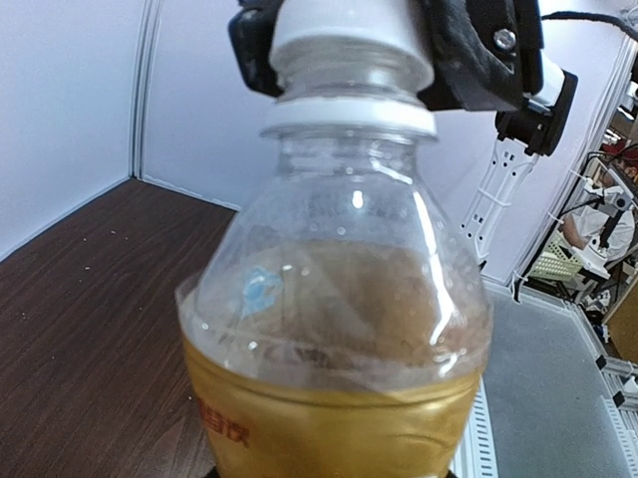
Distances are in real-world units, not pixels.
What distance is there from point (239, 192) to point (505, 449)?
736 millimetres

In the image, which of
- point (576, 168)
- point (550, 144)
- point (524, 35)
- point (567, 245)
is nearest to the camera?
point (524, 35)

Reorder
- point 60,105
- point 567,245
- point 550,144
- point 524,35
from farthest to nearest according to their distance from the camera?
point 567,245
point 60,105
point 550,144
point 524,35

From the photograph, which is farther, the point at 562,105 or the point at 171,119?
the point at 171,119

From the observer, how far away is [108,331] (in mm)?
378

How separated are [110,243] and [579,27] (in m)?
1.010

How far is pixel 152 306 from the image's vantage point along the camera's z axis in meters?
0.441

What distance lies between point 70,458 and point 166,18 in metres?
0.835

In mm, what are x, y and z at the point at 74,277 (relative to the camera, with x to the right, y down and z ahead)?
(-402, 45, 428)

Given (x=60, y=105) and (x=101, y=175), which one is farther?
(x=101, y=175)

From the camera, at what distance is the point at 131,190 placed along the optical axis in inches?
26.88

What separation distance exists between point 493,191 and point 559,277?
0.677 m

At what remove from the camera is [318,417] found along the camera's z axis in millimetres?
51

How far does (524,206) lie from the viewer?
66.3 centimetres

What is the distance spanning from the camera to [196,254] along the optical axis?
570 mm

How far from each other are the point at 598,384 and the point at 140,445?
0.827 m

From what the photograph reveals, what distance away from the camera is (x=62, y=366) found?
0.306m

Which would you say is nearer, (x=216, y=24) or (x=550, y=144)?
(x=550, y=144)

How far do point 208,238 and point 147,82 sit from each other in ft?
1.436

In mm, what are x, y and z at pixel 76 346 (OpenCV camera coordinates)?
(-325, 125, 338)

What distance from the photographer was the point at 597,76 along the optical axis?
48.3cm

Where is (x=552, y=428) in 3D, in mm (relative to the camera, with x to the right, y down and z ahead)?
(371, 296, 413)

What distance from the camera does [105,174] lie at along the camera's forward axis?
0.664 meters
